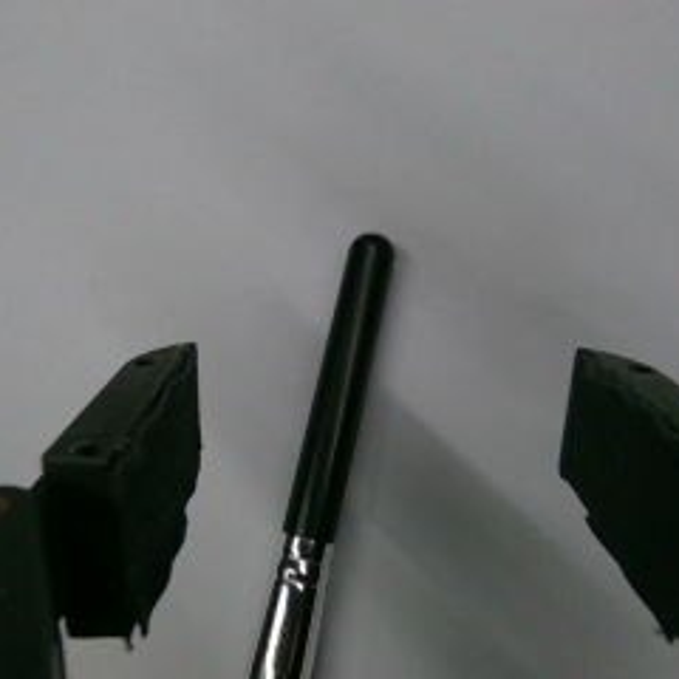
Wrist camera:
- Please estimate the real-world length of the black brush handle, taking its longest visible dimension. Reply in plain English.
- Best guess, 2.9 inches.
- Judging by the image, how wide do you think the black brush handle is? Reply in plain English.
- It measures about 0.4 inches.
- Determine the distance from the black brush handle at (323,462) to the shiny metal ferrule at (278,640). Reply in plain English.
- I'd say 1.5 inches.
